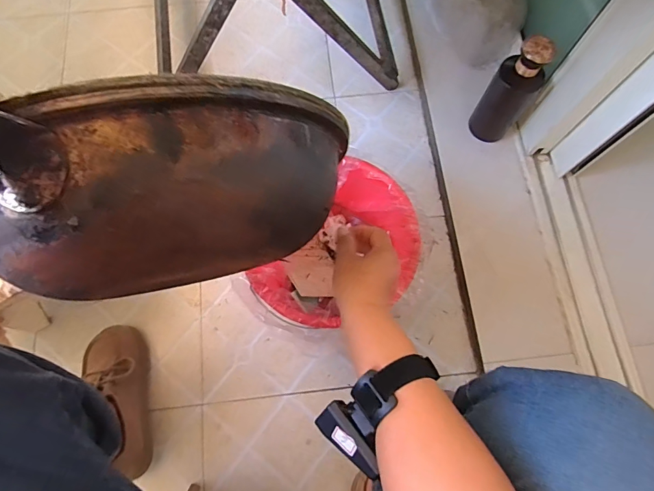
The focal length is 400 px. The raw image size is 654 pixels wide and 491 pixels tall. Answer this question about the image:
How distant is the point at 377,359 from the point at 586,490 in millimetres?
164

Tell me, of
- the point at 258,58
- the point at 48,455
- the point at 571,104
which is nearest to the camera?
the point at 48,455

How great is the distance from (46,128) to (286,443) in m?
0.626

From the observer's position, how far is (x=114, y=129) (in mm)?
206

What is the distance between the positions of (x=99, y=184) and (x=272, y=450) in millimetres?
602

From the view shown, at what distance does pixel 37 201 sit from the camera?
20.8cm

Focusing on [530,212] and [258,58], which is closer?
[530,212]

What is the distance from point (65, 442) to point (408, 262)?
1.358 feet

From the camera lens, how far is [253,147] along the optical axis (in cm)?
23.7

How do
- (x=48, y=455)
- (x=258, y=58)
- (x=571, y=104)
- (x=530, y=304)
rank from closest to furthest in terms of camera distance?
1. (x=48, y=455)
2. (x=571, y=104)
3. (x=530, y=304)
4. (x=258, y=58)

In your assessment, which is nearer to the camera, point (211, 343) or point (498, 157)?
point (211, 343)

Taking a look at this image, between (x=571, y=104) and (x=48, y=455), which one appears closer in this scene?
(x=48, y=455)

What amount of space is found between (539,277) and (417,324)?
262mm

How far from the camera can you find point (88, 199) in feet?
0.694

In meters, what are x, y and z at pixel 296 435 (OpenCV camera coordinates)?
(-0.052, 0.326, 0.682)

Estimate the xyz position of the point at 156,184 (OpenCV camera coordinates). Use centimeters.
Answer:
(-9.2, -3.3, 21.5)

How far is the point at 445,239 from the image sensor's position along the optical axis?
2.544 feet

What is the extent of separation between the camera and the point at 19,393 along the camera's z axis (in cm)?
31.4

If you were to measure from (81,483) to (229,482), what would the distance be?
39.9cm

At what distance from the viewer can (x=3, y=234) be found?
223 millimetres

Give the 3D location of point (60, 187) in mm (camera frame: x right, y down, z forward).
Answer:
(-139, -30, 206)

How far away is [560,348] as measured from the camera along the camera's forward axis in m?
0.713

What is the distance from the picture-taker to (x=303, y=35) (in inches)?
36.38
